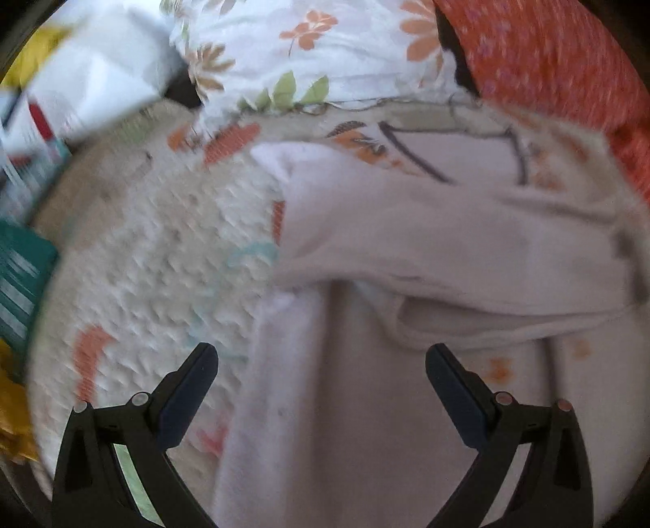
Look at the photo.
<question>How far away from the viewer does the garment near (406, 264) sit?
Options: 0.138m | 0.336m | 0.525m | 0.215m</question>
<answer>0.138m</answer>
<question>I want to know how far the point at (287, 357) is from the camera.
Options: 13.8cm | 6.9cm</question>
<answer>13.8cm</answer>
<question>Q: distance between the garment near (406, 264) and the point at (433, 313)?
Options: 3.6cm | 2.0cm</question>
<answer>3.6cm</answer>
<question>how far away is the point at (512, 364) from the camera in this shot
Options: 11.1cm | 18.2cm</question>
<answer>11.1cm</answer>
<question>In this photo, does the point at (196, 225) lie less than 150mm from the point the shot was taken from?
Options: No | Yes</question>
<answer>No</answer>
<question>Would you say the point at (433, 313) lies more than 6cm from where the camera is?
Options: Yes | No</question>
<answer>Yes</answer>
